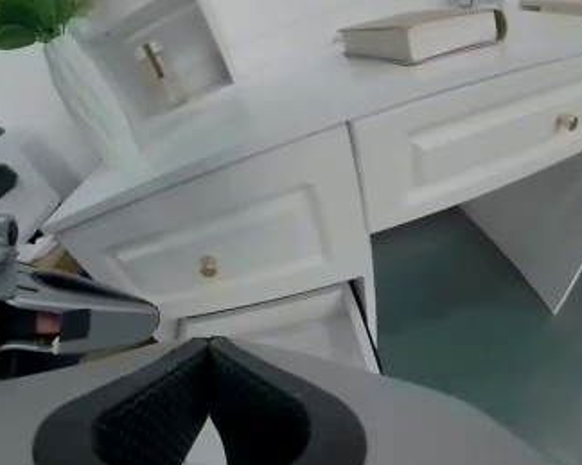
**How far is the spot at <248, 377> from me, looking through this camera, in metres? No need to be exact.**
0.08 metres

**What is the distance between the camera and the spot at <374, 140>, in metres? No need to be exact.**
0.27 metres

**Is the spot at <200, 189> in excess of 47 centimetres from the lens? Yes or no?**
no

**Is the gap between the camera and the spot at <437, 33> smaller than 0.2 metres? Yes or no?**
no

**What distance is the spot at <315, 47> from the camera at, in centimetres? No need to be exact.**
68 centimetres

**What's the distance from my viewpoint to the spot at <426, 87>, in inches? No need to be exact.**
10 inches

